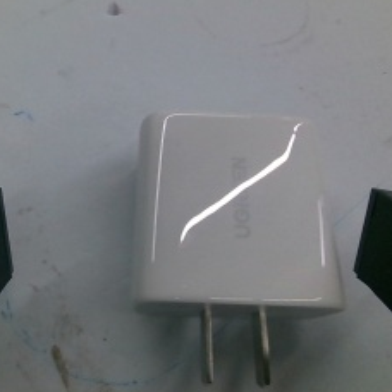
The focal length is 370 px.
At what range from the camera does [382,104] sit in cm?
14.2

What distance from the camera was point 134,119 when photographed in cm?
12.4

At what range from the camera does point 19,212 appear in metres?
0.106

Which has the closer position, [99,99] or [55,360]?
[55,360]

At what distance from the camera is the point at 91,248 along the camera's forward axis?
10.5 centimetres

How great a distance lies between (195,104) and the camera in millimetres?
130

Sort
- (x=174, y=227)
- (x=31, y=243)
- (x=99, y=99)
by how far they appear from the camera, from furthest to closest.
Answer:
(x=99, y=99) > (x=31, y=243) > (x=174, y=227)

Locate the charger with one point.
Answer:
[236,217]

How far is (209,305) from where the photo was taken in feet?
0.259

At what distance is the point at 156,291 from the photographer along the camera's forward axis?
7.7 cm

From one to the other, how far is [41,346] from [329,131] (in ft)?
0.368

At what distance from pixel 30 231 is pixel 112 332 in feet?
0.123

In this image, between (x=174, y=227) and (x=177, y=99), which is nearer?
(x=174, y=227)

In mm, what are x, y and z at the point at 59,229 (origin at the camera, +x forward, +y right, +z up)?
(106, -40, -10)

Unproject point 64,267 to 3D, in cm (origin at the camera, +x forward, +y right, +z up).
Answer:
(10.1, -3.7, -2.0)

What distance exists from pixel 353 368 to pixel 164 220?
0.066 meters

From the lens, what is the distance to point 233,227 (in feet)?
0.275
